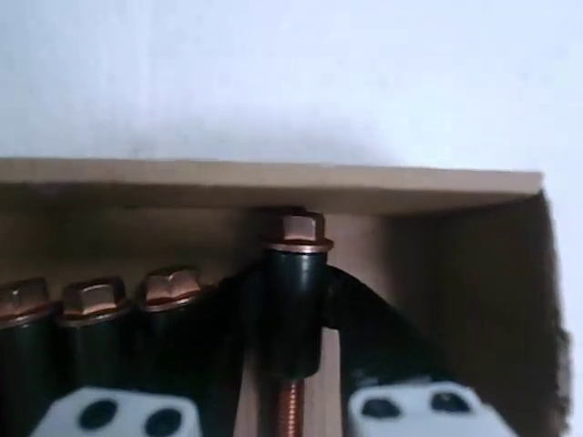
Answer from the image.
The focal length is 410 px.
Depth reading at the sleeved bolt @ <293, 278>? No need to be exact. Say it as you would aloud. eleven centimetres
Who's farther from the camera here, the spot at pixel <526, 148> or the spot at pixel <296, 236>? the spot at pixel <526, 148>
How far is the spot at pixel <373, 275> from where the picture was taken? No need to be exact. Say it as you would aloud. fourteen centimetres
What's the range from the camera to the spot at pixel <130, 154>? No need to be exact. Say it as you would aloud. twelve centimetres
